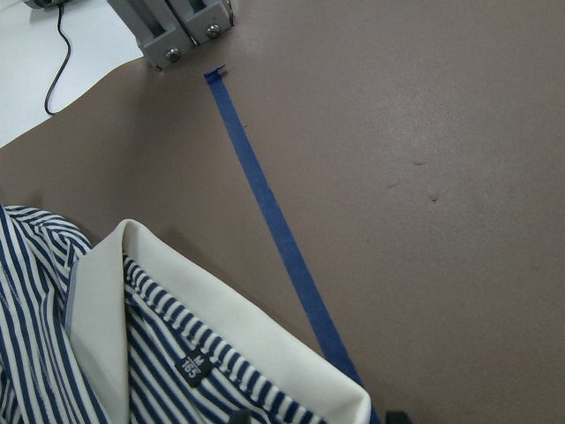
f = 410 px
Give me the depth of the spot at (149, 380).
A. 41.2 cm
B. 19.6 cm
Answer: B
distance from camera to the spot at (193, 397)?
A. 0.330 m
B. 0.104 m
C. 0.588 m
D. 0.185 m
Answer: D
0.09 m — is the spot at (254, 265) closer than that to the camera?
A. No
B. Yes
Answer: A
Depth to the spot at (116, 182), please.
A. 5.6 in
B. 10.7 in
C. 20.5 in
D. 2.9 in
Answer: B
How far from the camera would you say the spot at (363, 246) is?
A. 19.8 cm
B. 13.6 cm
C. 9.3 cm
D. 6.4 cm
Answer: A
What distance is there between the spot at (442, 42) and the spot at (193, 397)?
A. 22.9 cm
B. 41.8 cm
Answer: A
